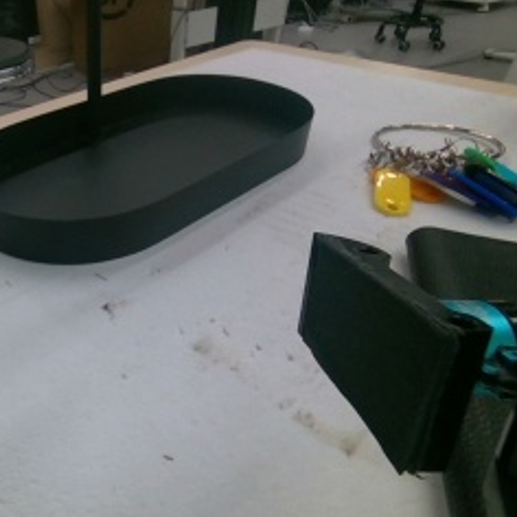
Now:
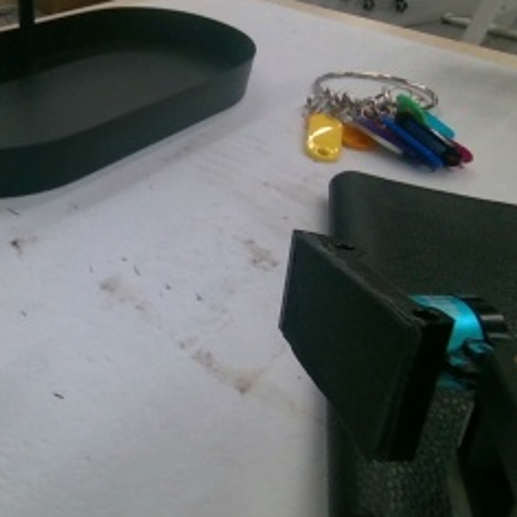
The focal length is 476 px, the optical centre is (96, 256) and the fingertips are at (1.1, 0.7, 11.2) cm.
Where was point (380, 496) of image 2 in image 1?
out of view
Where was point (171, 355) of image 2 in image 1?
[272, 417]
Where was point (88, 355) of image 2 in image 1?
[192, 417]
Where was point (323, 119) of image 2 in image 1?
[388, 174]
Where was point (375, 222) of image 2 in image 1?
[458, 277]
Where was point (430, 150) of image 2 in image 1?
[505, 200]
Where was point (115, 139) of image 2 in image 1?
[190, 203]
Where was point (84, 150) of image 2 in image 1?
[161, 213]
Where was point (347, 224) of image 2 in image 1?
[429, 280]
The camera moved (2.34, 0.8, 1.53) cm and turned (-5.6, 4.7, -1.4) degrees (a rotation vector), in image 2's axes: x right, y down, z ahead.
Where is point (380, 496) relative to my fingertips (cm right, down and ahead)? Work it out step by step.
Match in image 1: out of view, so can't triangulate
Depth ≈ 13.3 cm
Right of the camera = (x - centre x) * depth / focal length = (380 - 96) * 13.3 / 476 = 7.9 cm
Down from the camera = (y - centre y) * depth / focal length = (496 - 256) * 13.3 / 476 = 6.7 cm
From the fingertips = (right, down, depth) - fingertips = (7.9, 6.7, 13.3) - (1.1, 0.7, 11.2) = (6.8, 6.0, 2.1) cm
Is that point where the fingertips would close? no
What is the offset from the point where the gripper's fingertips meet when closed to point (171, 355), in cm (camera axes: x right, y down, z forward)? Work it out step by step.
Match in image 1: (272, 417)
Lens distortion: small
Without the rotation = (272, 417) rotated by (5.6, -4.7, 1.4) degrees = (221, 367)
Shift in x = 221 - 171 = 50 px
Pixels from centre = 221 - 96 = 125 px
Depth = (focal length * move right - pixels from centre * move ahead) / shift = (476 * 2.34 - 125 * 1.53) / 50 = (1113.84 - 191.25) / 50 = 922.59 / 50 = 18.5 cm
Right of the camera = (x - centre x) * depth / focal length = (171 - 96) * 18.5 / 476 = 2.9 cm
Down from the camera = (y - centre y) * depth / focal length = (355 - 256) * 18.5 / 476 = 3.8 cm
From the fingertips = (right, down, depth) - fingertips = (2.9, 3.8, 18.5) - (1.1, 0.7, 11.2) = (1.8, 3.1, 7.3) cm
Is that point where the fingertips would close? no
